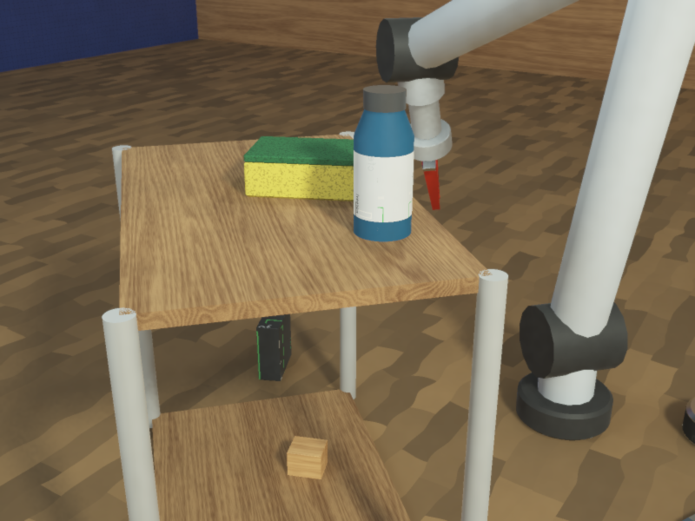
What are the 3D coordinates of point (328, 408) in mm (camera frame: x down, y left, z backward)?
(175, 22, -953)

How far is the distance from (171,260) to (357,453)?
407 millimetres

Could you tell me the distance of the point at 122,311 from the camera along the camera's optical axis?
1.568 ft

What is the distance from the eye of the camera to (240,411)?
0.948 metres

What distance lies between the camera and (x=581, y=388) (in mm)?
910

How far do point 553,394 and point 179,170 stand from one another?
489 mm

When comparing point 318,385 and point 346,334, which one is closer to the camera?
point 346,334

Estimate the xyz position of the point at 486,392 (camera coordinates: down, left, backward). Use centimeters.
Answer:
(9.0, -9.5, -55.0)

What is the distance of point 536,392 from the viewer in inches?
37.12

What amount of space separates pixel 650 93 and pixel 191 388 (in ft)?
2.076

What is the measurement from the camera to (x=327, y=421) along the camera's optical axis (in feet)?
3.045

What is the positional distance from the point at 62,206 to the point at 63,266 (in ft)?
1.066

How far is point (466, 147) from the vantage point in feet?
6.819

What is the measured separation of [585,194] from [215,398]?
19.74 inches

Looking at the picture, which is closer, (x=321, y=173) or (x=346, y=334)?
(x=321, y=173)

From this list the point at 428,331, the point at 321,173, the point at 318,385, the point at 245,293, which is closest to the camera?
the point at 245,293

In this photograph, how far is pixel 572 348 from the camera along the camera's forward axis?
0.875 metres

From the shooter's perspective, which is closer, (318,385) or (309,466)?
(309,466)

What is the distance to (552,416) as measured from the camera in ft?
2.968

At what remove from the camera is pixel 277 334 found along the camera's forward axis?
1.003 meters

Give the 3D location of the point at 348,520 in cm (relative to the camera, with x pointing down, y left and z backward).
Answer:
(25.0, -0.1, -77.6)

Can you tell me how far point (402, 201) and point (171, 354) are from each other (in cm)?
61.3

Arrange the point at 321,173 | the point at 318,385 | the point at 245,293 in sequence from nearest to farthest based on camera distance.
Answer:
the point at 245,293, the point at 321,173, the point at 318,385
